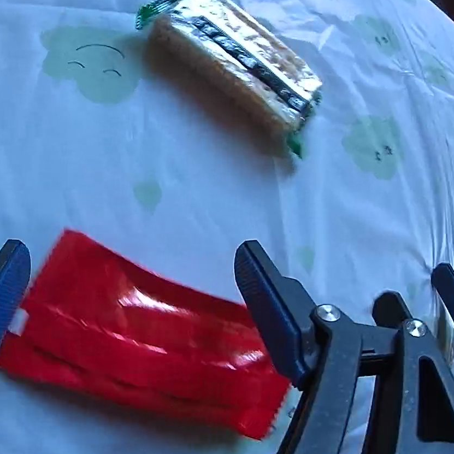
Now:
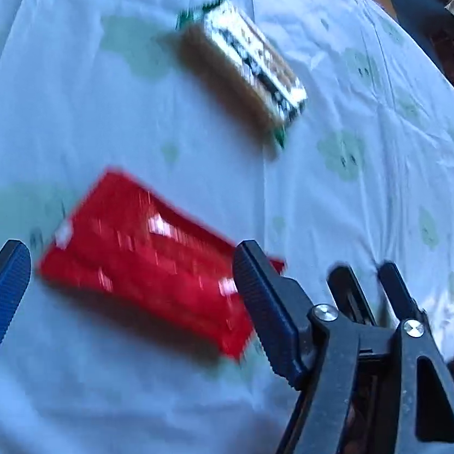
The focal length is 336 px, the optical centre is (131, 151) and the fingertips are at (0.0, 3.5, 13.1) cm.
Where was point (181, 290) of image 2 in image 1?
[178, 375]
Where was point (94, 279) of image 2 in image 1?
[61, 375]
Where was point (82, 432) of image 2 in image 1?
out of view
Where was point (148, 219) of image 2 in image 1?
[120, 298]
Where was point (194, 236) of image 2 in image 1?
[187, 307]
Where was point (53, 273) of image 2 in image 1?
[11, 368]
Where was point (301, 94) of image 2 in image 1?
[314, 82]
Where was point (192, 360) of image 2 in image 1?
[203, 445]
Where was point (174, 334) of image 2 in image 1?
[175, 422]
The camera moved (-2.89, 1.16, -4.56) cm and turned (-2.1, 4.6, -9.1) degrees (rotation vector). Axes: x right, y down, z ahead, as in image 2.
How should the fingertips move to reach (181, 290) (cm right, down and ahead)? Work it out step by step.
Same point in image 1: (178, 375)
Lens distortion: too large to triangulate
Estimated depth ≈ 14.8 cm
Right of the camera ≈ 2.4 cm
Down from the camera ≈ 6.6 cm
From the fingertips = (right, down, depth) - fingertips = (2.4, 6.6, 14.8) - (0.0, 3.5, 13.1) = (2.4, 3.1, 1.7) cm
Between the fingers? no
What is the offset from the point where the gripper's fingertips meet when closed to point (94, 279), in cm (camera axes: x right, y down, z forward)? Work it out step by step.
Same point in image 1: (61, 375)
Lens distortion: too large to triangulate
Estimated depth ≈ 14.5 cm
Right of the camera ≈ -1.7 cm
Down from the camera ≈ 5.8 cm
From the fingertips = (right, down, depth) - fingertips = (-1.7, 5.8, 14.5) - (0.0, 3.5, 13.1) = (-1.7, 2.3, 1.4) cm
Between the fingers? no
